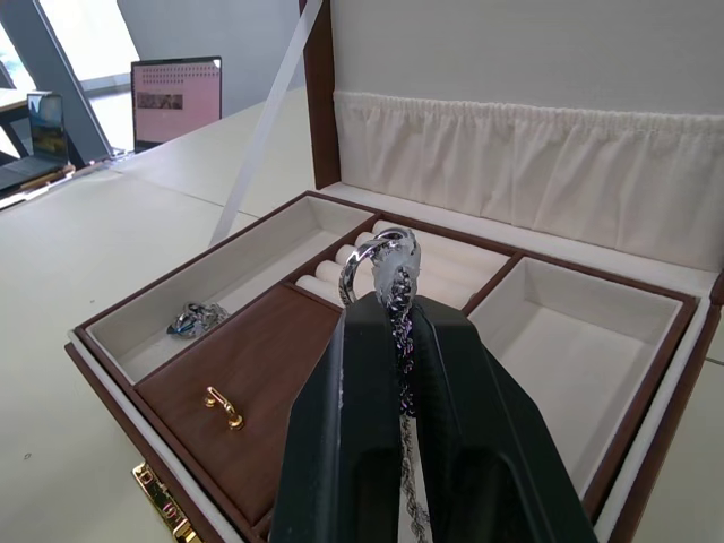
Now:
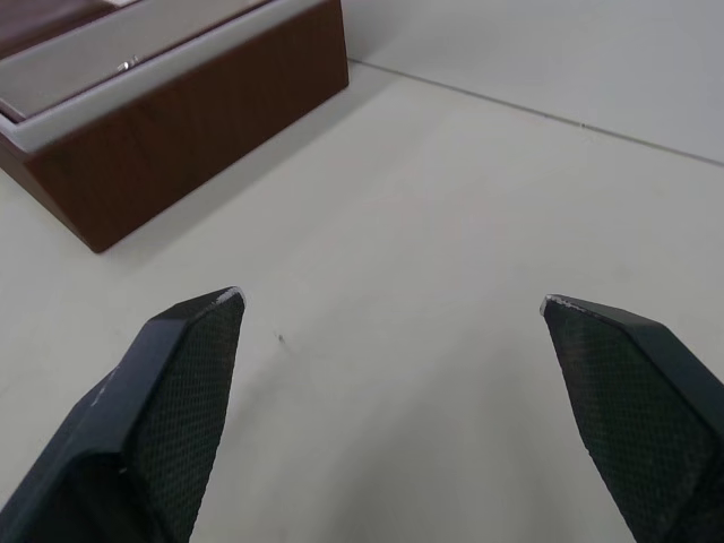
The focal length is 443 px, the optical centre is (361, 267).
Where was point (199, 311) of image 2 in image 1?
on the gripper
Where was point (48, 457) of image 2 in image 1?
on the gripper
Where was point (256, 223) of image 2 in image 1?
out of view
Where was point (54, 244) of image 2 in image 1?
out of view
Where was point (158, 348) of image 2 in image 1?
on the gripper
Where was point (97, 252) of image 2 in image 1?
out of view
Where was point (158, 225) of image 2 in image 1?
out of view
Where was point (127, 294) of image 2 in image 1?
out of view
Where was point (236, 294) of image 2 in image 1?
on the gripper
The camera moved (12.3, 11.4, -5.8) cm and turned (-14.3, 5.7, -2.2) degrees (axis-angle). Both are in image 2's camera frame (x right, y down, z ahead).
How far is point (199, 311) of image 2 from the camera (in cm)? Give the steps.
Match in image 1: it moves with the camera, so can't triangulate
Estimated depth ≈ 7.9 cm
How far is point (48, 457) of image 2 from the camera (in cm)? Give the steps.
Match in image 1: it moves with the camera, so can't triangulate
Estimated depth ≈ 5.5 cm
